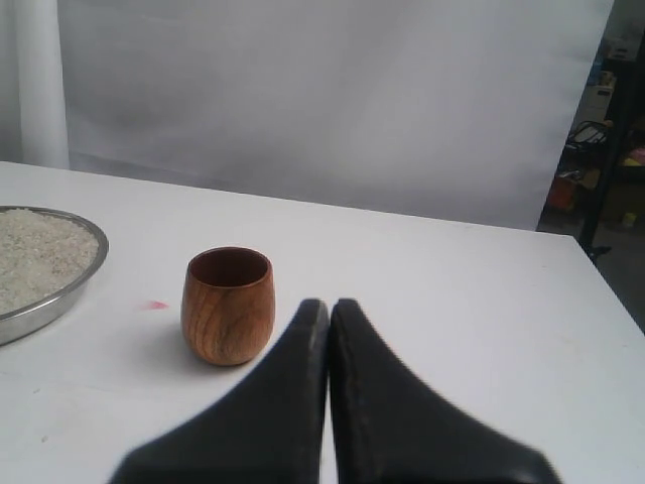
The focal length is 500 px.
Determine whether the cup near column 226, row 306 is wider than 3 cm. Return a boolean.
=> True
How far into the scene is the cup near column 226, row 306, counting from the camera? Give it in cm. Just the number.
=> 36.2
